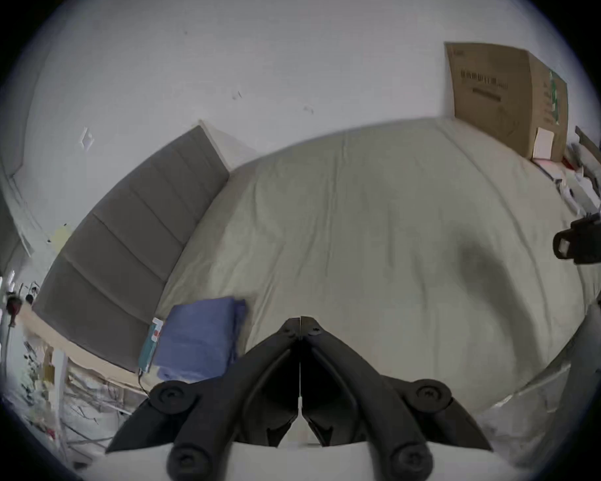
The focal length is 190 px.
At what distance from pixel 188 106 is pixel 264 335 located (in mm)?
1220

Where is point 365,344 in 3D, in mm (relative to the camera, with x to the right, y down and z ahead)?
(98, 157, 244)

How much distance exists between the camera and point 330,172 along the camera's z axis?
0.618 meters

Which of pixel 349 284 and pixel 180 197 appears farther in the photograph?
pixel 180 197

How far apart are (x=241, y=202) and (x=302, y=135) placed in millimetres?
577

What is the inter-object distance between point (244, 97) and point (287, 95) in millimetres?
238

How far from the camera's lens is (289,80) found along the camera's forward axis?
730 mm

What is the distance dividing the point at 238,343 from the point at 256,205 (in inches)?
17.84

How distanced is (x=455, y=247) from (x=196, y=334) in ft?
1.758

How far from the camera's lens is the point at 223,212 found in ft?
2.295

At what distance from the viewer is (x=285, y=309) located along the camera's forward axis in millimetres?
330

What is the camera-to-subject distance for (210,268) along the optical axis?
1.592 feet

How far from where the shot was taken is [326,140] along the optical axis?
34.17 inches

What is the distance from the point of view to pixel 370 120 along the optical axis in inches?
34.23

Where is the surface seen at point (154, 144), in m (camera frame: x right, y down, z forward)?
(-1.000, -0.663, 0.918)

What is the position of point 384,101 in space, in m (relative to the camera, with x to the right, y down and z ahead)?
(0.464, -0.763, 0.777)

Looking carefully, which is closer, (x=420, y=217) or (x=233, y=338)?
(x=233, y=338)

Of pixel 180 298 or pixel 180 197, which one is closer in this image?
pixel 180 298

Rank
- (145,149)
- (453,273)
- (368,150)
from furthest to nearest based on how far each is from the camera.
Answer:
(145,149)
(368,150)
(453,273)

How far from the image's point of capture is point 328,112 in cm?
85.7

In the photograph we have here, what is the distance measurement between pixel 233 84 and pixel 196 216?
0.735 m

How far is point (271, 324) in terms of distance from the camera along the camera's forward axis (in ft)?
1.040

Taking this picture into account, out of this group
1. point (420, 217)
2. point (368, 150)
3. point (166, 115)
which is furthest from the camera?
point (166, 115)
